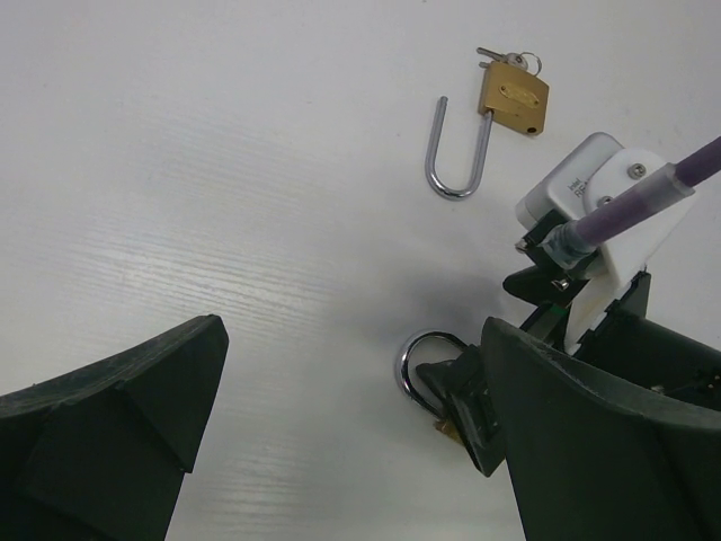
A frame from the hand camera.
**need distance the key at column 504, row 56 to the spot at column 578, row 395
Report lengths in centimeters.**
36.3 cm

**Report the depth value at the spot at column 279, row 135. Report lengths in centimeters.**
30.0 cm

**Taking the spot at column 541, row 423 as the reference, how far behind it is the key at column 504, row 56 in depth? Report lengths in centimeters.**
27.1 cm

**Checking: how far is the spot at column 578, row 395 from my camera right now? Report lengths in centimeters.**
8.3 cm

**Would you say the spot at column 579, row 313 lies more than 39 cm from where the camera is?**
no

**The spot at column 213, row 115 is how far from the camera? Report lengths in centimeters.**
28.8 cm

